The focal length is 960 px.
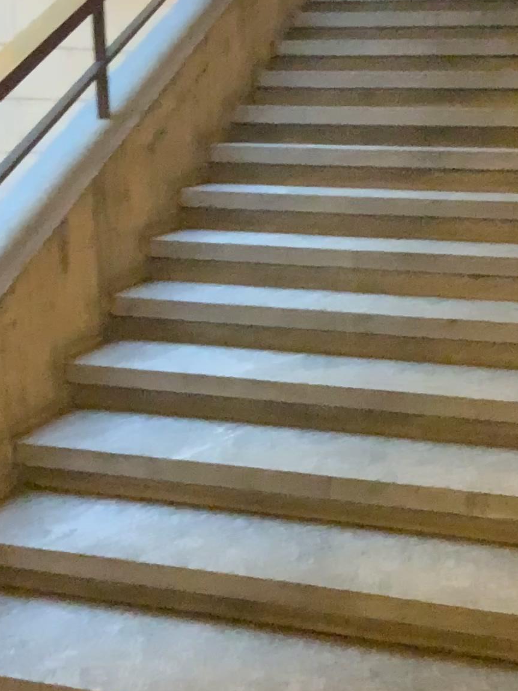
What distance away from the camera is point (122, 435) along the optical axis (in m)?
2.80

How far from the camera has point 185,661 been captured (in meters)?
2.17

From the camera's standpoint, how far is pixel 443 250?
3401 mm

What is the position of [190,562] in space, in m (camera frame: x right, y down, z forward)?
(-0.17, 0.54, 2.37)

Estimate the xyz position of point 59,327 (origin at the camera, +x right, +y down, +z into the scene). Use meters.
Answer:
(-0.61, -0.05, 3.02)

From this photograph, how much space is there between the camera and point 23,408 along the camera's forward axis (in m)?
2.83

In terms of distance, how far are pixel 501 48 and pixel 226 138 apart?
4.79ft

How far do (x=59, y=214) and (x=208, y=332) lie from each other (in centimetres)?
59

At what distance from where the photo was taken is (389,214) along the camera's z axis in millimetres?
3586

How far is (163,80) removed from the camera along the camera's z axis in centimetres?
373

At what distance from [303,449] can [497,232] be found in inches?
49.7

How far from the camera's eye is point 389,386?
2848 mm

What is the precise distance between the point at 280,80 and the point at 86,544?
2.78 metres

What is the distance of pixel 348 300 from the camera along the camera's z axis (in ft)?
10.6

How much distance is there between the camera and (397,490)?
2.49m

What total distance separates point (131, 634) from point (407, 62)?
3.24 m

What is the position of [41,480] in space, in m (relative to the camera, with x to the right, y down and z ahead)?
(-0.63, 0.39, 2.80)
